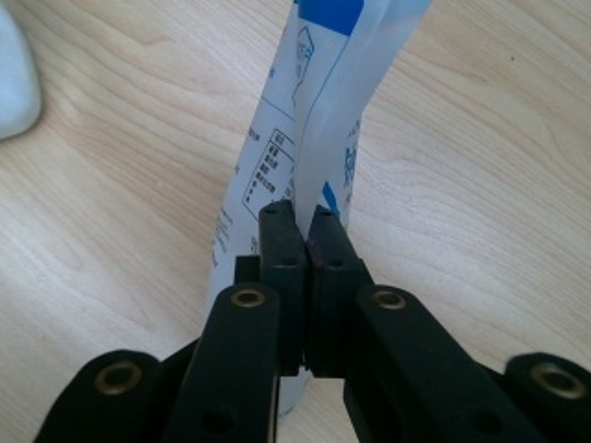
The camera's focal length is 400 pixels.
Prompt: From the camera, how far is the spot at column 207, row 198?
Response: The spot at column 207, row 198 sits about 0.218 metres away.

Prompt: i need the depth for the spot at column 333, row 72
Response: Maybe 0.083 metres.

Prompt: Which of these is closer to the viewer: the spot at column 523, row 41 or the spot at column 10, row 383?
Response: The closer one is the spot at column 10, row 383.

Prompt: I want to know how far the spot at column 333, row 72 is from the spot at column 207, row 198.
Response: Roughly 0.147 metres.

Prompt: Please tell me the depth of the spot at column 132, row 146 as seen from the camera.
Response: The camera is 0.217 metres from the spot at column 132, row 146.

